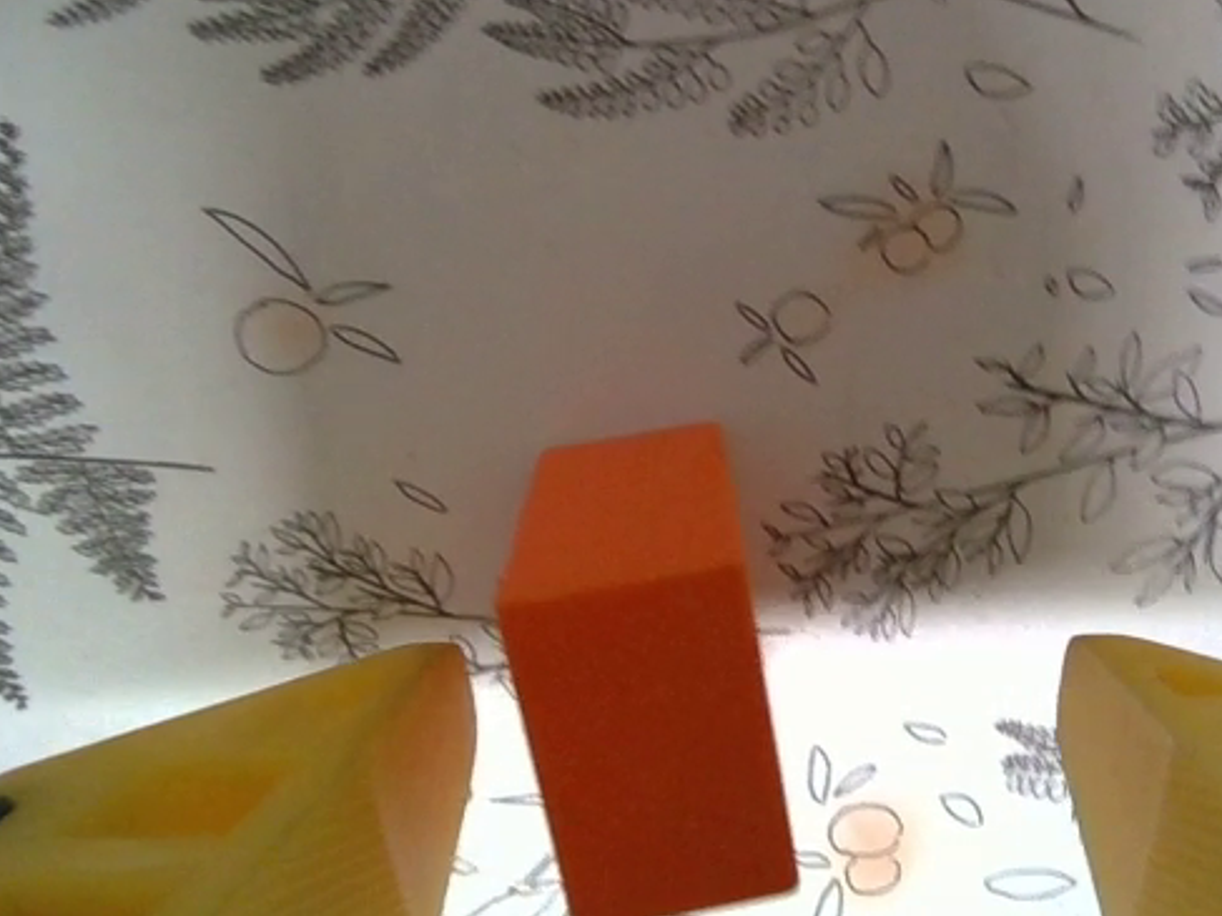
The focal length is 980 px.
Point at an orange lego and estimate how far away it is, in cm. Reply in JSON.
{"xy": [626, 588], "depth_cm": 7.6}
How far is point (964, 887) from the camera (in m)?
0.12
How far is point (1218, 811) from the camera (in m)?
0.06
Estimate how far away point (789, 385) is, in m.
0.10
